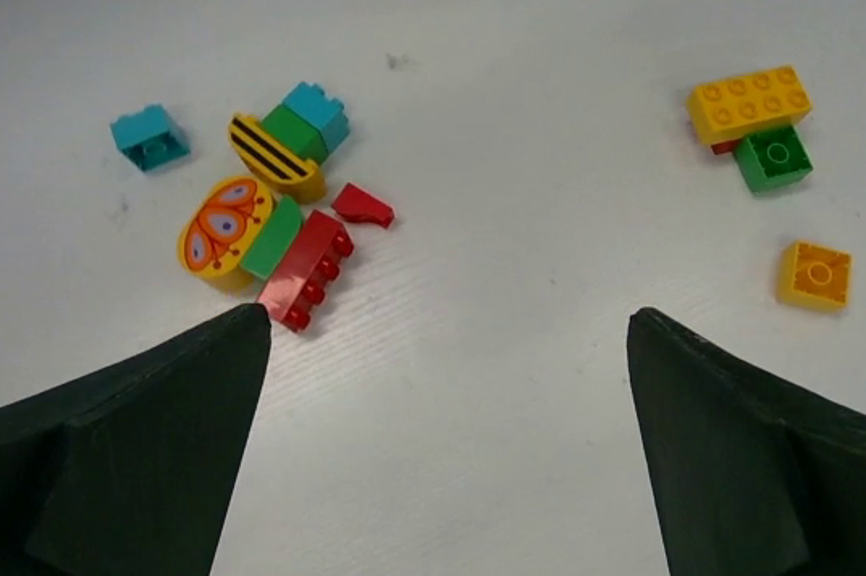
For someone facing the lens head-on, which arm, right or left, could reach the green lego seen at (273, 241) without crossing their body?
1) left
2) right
2) right
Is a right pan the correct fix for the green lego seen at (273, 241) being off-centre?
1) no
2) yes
1) no
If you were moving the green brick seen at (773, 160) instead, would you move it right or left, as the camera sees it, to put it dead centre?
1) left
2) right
1) left
